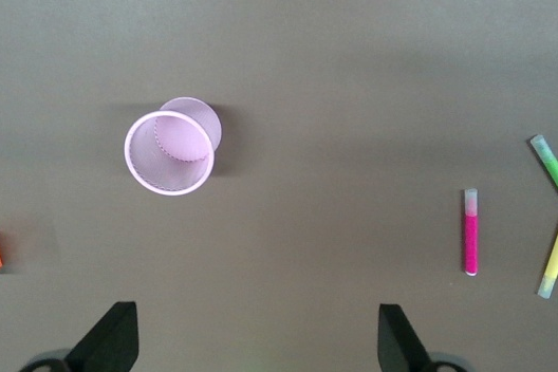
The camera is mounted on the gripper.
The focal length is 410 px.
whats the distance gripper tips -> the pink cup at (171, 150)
approx. 37.8 cm
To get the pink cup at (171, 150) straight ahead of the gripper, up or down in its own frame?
up
